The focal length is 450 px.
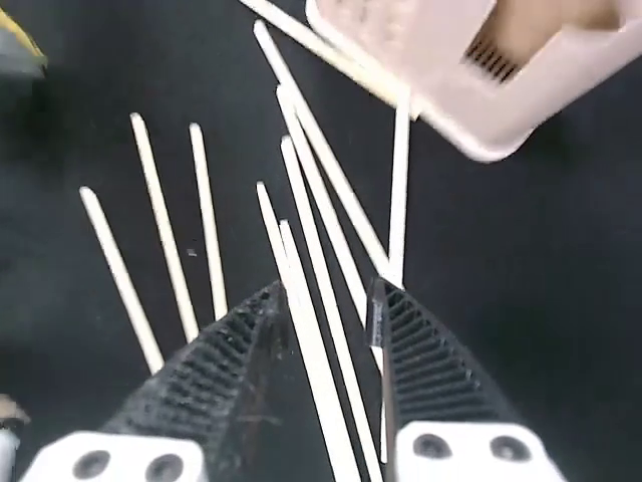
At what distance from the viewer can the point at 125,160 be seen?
0.25 meters

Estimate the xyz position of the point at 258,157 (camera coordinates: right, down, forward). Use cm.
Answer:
(-3.1, -4.2, 25.0)

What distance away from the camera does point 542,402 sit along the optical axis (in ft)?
0.79

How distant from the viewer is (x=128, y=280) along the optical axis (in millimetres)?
241

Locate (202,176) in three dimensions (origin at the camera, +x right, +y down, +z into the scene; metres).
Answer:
(-0.062, -0.032, 0.248)

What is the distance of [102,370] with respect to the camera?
235 millimetres

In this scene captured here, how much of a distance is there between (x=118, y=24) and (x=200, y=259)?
14.0cm

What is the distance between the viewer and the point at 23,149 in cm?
24.7

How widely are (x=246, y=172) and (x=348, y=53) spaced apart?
0.09m

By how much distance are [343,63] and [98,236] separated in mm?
163

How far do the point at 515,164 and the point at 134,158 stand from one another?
0.21 meters

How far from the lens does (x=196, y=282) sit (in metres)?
0.24

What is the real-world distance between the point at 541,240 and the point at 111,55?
25.8 cm

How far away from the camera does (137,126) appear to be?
250 mm

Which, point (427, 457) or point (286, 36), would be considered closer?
point (427, 457)

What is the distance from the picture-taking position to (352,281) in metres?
0.24

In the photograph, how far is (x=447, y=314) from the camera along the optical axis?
0.803 ft

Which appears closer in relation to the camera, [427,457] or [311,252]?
[427,457]

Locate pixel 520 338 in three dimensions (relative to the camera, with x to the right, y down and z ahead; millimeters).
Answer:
(109, 56, 244)

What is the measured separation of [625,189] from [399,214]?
0.417 ft
